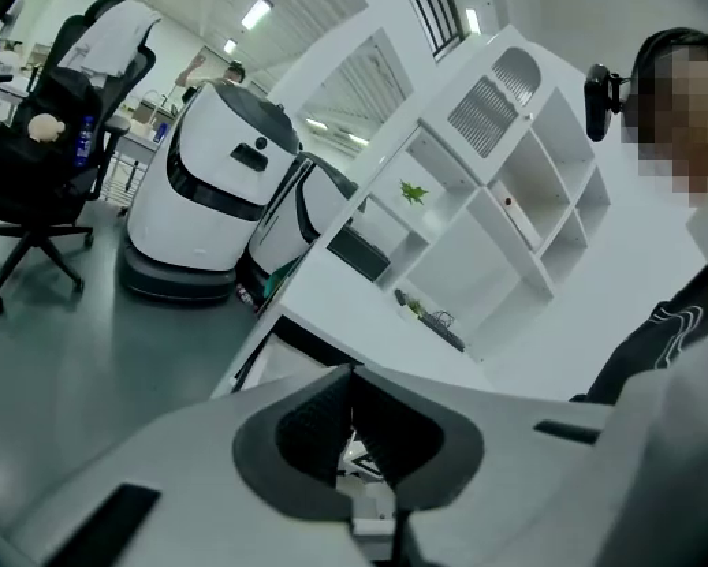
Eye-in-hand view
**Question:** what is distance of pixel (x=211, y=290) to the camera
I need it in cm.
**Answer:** 97.5 centimeters

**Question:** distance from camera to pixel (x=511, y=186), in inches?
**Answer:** 30.6 inches

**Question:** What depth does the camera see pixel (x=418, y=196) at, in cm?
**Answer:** 60.5 centimeters

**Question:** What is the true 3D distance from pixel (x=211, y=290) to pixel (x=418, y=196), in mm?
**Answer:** 1093 millimeters

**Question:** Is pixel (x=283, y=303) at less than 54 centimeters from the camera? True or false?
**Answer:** True

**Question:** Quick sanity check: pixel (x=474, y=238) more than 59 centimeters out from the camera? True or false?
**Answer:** True

